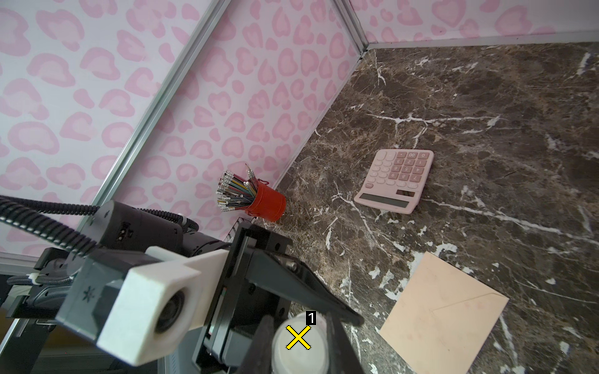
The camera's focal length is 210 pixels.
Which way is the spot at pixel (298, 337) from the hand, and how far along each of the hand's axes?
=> Expressed in the hand's own frame, the displacement to the spot at pixel (298, 337) is 0.001 metres to the right, 0.001 metres down and 0.011 metres back.
